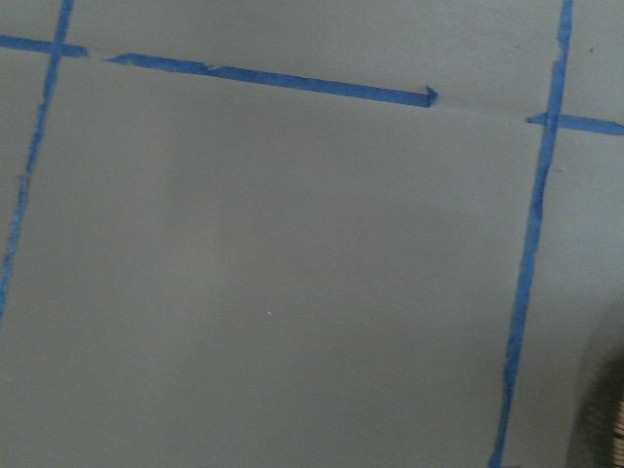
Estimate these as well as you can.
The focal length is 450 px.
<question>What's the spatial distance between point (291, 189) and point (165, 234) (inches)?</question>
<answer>4.1 inches</answer>
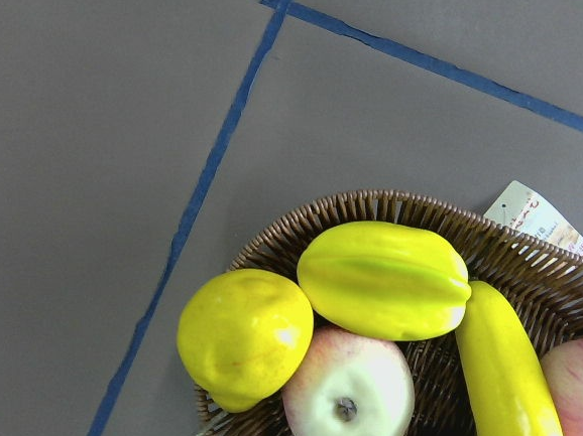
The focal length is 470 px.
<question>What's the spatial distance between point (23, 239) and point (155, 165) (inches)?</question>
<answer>4.5 inches</answer>
